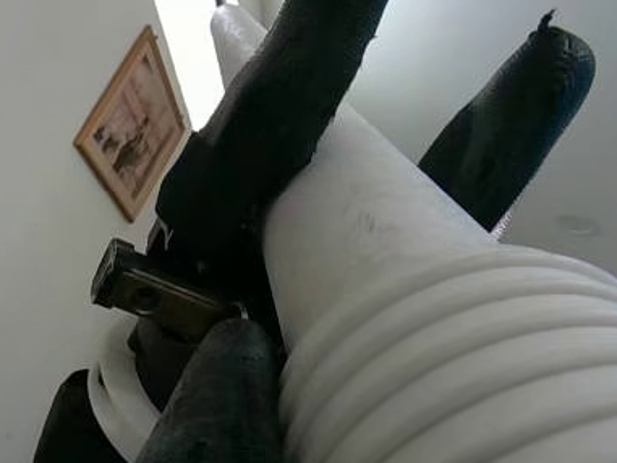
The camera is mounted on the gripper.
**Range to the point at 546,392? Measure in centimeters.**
approximately 7.5 centimeters

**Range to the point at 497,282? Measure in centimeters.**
approximately 7.3 centimeters

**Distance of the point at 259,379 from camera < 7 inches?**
yes

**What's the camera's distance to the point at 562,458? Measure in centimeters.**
approximately 6.8 centimeters

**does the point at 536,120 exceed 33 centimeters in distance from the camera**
no

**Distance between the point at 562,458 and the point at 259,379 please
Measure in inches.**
approximately 1.3 inches

